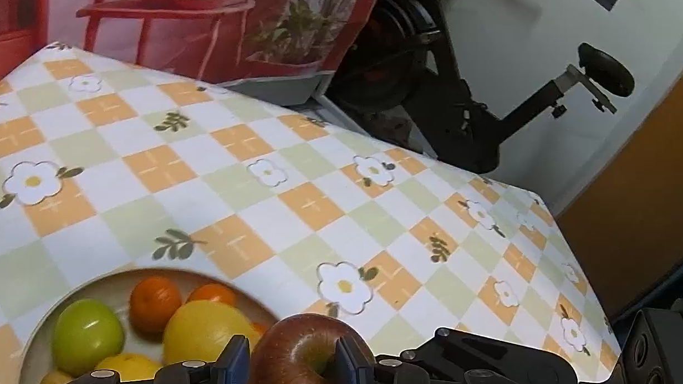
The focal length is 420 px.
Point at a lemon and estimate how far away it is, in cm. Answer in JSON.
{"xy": [209, 333], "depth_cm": 21.9}
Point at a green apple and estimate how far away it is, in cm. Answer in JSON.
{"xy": [87, 336], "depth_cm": 21.5}
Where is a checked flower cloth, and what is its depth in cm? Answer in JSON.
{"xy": [298, 205], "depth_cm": 42.1}
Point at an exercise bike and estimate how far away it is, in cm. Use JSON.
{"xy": [464, 95], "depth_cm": 110.9}
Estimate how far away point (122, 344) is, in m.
0.230
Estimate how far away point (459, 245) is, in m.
0.488
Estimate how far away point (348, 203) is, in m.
0.456
